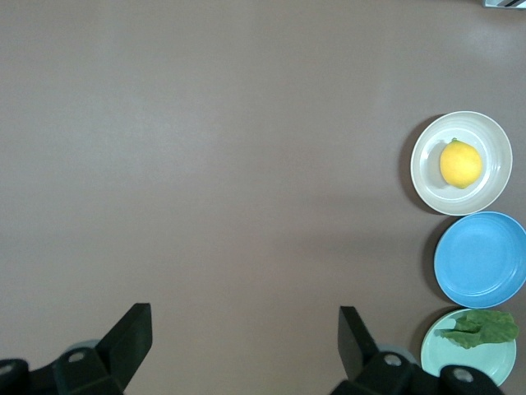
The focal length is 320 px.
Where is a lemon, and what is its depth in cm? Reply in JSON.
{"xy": [461, 160], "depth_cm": 55.6}
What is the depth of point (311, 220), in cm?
62.5
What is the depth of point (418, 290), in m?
0.650
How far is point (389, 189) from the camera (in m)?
0.625
